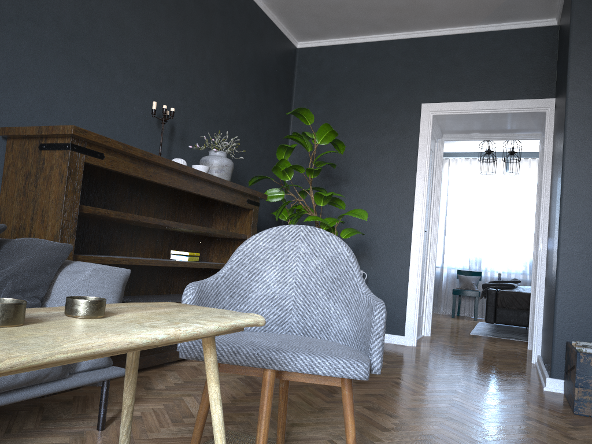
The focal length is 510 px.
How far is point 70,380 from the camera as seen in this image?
5.50ft

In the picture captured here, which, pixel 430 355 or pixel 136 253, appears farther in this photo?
pixel 430 355

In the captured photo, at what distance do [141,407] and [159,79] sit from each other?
2174 millimetres

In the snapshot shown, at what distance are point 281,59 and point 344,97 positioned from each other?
2.43ft

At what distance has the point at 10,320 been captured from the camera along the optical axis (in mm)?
688

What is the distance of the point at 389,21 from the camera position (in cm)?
481

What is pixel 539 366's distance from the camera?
12.9ft

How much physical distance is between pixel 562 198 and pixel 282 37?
3.10 m

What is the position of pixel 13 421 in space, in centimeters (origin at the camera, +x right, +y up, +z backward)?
(-103, -70, -188)

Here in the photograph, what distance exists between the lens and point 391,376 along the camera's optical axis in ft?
10.8

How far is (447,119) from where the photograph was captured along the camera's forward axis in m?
5.13

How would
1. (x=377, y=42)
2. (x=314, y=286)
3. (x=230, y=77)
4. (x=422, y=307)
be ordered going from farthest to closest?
(x=422, y=307) → (x=377, y=42) → (x=230, y=77) → (x=314, y=286)

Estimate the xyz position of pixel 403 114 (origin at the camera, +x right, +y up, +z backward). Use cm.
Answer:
(104, 112, -496)

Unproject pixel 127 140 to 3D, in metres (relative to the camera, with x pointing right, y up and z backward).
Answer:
(-1.04, 0.56, -3.17)

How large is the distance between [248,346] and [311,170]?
8.68 feet

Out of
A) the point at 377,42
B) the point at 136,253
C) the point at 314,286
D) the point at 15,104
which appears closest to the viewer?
the point at 314,286

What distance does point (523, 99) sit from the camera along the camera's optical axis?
179 inches

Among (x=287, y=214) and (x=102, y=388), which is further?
(x=287, y=214)

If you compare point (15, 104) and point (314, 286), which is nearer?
point (314, 286)

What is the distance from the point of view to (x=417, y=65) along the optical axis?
195 inches

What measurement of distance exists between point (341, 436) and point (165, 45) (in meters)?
2.72

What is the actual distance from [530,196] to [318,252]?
7.79 m

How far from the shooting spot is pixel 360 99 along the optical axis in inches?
203
